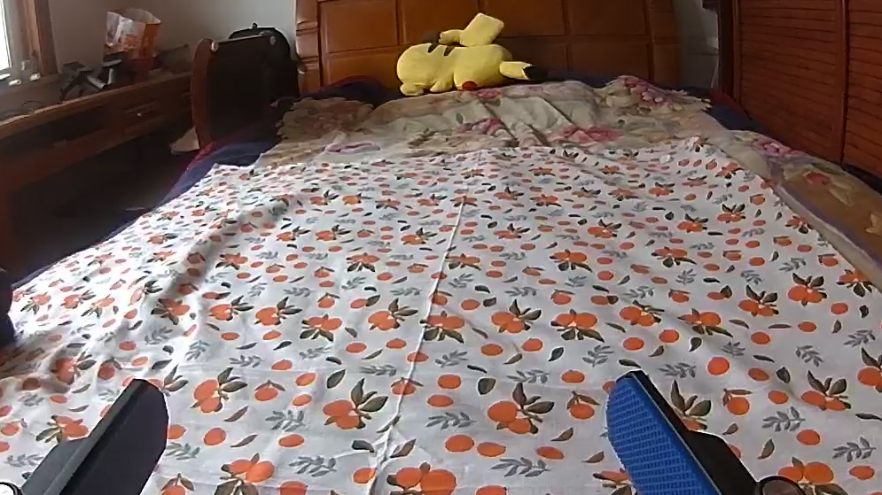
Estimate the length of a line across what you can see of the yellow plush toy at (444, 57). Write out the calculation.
Physical size ~ 38.5 cm
Edge pixels: (396, 67), (501, 47)
Apparent size = sqrt((501 - 396)**2 + (67 - 47)**2) = 107 px
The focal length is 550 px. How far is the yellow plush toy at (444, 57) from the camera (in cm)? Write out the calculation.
Depth = focal length * physical size / apparent size = 550 * 38.5 / 107 = 197.9 cm
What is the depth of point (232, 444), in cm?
41.9
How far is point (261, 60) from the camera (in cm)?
180.5
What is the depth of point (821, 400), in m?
0.34
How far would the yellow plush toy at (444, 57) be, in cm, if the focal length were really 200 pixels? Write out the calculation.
Depth = focal length * physical size / apparent size = 200 * 38.5 / 107 = 72.0 cm
